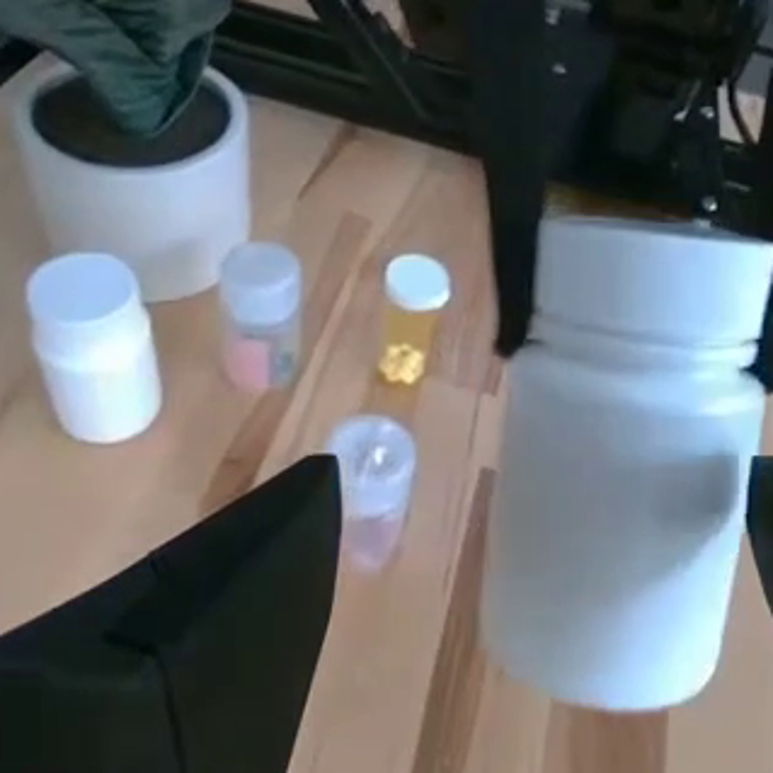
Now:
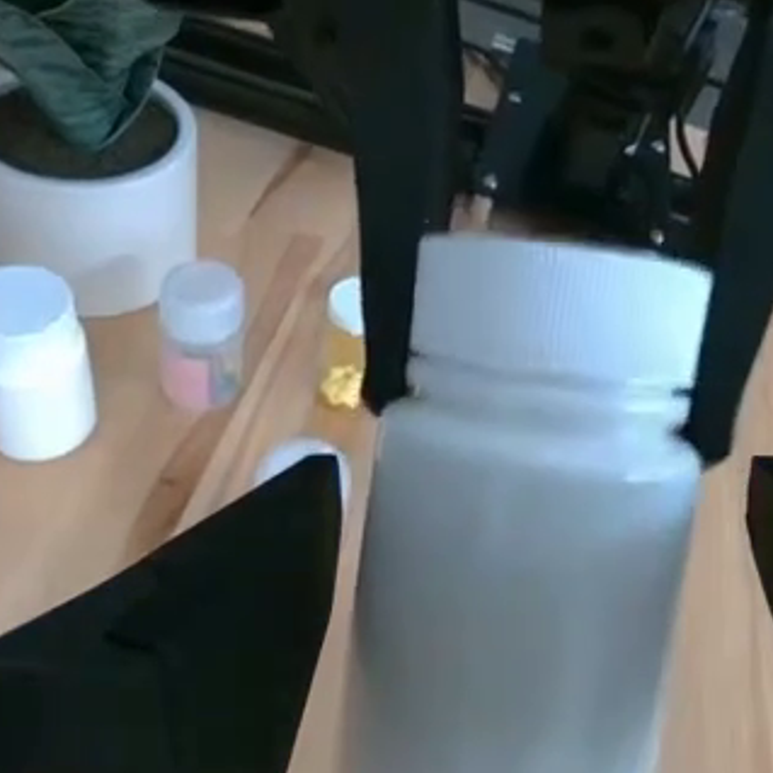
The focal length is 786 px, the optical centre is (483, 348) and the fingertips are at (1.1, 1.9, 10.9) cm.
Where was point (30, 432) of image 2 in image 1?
[100, 415]
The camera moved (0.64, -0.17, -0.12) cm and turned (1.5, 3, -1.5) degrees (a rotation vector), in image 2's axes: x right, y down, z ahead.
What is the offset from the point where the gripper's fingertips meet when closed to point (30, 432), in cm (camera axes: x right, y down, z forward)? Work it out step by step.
Match in image 1: (100, 415)
Lens distortion: small
Without the rotation = (100, 415) rotated by (-1.5, -3, 1.5) degrees = (45, 427)
Disparity in x = 45 - 30 = 15 px
Pixels from centre = 45 - 483 = -438 px
Depth = (focal length * move right - pixels from centre * move ahead) / disparity = (786 * 0.64 - (-438) * (-0.12)) / 15 = (503.04 - 52.56) / 15 = 450.48 / 15 = 30.0 cm
Right of the camera ≈ -17.5 cm
Down from the camera ≈ 3.2 cm
Offset = (right, down, depth) - fingertips = (-17.5, 3.2, 30.0) - (1.1, 1.9, 10.9) = (-18.6, 1.3, 19.1) cm
Between the fingers? no
